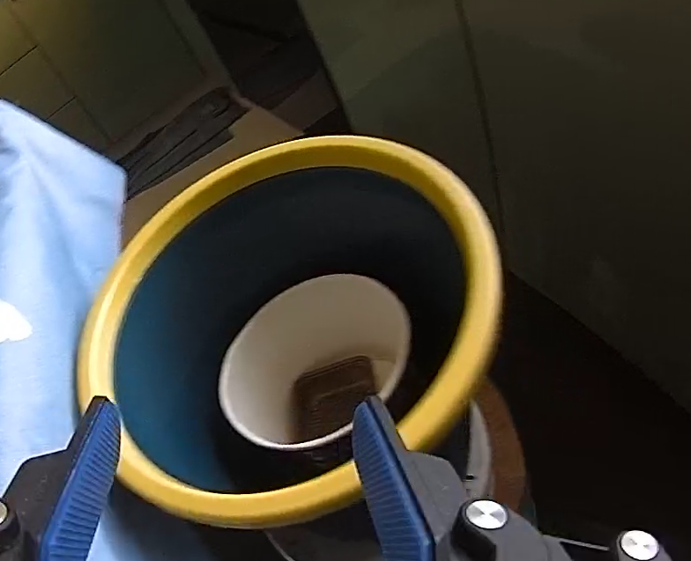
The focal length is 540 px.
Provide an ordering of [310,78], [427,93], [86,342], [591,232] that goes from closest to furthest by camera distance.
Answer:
[86,342] → [591,232] → [427,93] → [310,78]

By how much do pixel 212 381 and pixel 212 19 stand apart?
45.73 inches

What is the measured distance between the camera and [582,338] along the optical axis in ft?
2.812

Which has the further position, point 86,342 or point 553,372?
point 553,372

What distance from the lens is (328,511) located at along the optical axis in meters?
0.200

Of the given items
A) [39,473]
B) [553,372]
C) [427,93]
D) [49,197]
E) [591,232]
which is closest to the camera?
[39,473]

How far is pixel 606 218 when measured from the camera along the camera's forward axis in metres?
0.607

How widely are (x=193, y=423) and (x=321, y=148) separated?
19.9cm

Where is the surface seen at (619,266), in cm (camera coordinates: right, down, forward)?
(35.8, -1.7, 64.1)

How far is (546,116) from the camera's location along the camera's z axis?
0.576 meters

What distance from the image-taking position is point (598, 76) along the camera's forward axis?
0.464 meters

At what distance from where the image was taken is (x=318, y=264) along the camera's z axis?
386mm

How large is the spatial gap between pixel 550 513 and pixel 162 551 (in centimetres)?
66.0

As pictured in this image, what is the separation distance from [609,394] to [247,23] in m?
1.029

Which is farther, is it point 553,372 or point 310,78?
point 310,78

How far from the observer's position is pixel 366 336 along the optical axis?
0.408 meters

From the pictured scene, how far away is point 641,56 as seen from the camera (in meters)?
0.400

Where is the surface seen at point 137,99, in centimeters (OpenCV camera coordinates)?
(-66.2, -60.0, 161.8)

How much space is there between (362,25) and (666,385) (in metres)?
0.697

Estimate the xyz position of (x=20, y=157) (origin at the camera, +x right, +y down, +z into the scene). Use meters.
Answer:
(-0.267, -0.105, 0.386)

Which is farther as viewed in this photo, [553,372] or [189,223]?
[553,372]

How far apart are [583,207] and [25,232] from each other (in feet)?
1.993

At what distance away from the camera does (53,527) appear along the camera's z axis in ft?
0.228
